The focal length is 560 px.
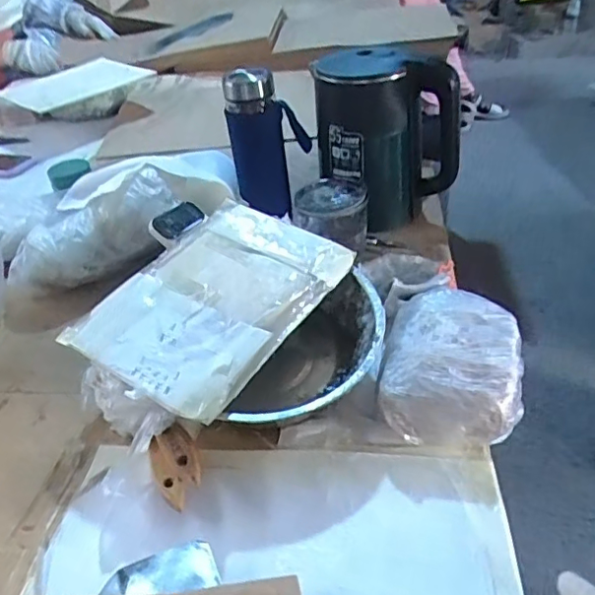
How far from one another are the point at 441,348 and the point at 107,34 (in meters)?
1.777

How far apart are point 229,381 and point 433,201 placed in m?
0.394

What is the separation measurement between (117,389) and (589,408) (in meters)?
1.160

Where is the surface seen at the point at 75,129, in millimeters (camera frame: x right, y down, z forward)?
(-515, -389, 1302)

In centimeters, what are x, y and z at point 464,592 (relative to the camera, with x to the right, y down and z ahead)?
(12.0, 21.1, 40.3)

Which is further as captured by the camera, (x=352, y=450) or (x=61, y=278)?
(x=61, y=278)

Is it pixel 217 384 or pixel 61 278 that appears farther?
pixel 61 278

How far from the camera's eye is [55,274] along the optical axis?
0.709 metres

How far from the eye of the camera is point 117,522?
47.4cm

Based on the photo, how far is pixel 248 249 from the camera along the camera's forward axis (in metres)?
0.592

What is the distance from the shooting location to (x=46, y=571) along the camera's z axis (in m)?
0.445

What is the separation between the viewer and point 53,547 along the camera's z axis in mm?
458

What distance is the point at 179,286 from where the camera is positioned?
55.4 centimetres

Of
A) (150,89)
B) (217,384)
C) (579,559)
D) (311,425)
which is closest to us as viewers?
(217,384)

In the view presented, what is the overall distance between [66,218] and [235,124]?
0.853 ft

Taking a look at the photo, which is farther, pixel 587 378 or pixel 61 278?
pixel 587 378

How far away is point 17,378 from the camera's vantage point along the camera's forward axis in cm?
62.0

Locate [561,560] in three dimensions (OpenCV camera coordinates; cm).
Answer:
(48.5, 48.2, 103.1)

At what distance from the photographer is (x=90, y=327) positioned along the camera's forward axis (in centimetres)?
52.2

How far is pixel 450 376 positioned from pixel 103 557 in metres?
0.320

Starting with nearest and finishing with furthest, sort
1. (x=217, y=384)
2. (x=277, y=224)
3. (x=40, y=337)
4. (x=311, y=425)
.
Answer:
1. (x=217, y=384)
2. (x=311, y=425)
3. (x=277, y=224)
4. (x=40, y=337)

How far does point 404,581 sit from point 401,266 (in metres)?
0.340

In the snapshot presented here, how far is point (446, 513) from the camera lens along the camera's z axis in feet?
1.465
